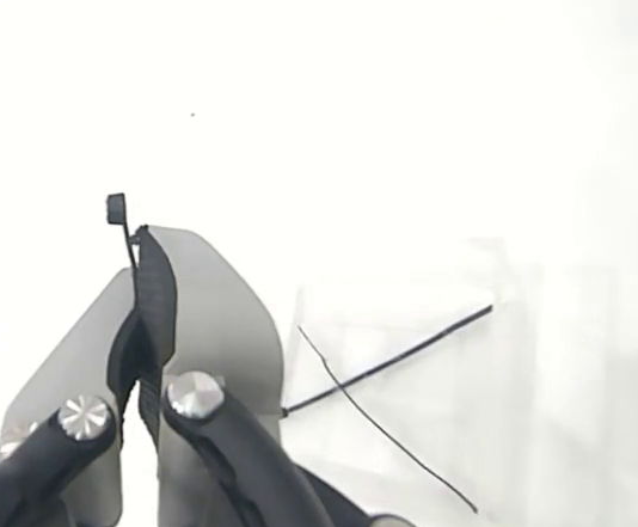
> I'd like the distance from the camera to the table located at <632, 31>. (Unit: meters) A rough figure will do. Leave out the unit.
0.26
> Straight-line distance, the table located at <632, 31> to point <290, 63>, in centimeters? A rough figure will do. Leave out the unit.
15
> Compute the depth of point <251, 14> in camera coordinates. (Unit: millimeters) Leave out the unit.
348
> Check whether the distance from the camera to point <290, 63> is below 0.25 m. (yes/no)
No.
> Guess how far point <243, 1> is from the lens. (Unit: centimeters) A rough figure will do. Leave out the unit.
36
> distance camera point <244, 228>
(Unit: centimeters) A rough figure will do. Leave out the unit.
30
